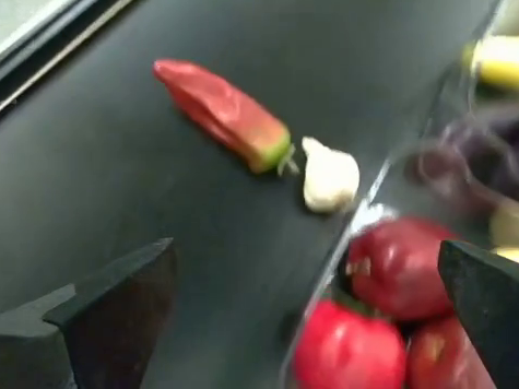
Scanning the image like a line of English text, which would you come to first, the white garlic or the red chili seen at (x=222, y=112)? the red chili
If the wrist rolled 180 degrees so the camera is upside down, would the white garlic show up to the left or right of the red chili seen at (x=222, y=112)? left
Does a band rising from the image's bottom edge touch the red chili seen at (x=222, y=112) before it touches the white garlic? no
